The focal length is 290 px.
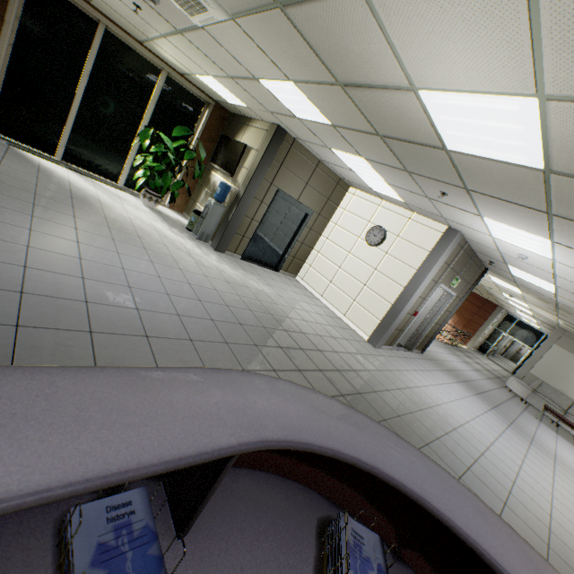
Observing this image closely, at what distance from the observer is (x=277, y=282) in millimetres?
7707

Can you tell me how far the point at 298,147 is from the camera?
7.05 m

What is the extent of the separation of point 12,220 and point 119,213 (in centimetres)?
248

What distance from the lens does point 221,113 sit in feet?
26.8

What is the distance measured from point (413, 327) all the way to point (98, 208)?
870cm

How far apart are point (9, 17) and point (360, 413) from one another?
8.87m

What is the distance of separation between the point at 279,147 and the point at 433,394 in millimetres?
6612

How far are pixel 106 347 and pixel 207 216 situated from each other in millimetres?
5072

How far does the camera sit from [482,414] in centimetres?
695

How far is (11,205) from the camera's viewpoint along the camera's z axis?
3.86 meters

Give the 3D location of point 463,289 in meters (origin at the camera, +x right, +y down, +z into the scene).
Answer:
(5.22, 0.07, 8.50)

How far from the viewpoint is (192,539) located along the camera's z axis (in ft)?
3.10

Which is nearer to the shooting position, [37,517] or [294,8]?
[37,517]

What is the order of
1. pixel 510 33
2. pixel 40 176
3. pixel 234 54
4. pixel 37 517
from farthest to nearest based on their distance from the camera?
pixel 40 176
pixel 234 54
pixel 510 33
pixel 37 517

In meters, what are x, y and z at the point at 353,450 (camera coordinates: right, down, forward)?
(0.25, 0.62, 1.08)

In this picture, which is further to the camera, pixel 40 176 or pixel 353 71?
pixel 40 176

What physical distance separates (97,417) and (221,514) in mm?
684

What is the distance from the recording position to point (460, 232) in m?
6.37

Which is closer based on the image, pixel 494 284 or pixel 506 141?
pixel 506 141

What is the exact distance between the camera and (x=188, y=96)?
771cm

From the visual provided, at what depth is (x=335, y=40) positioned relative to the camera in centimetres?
255

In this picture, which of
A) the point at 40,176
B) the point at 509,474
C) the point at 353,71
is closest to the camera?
the point at 353,71

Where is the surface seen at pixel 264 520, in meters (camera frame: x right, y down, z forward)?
(-0.09, 0.91, 1.12)
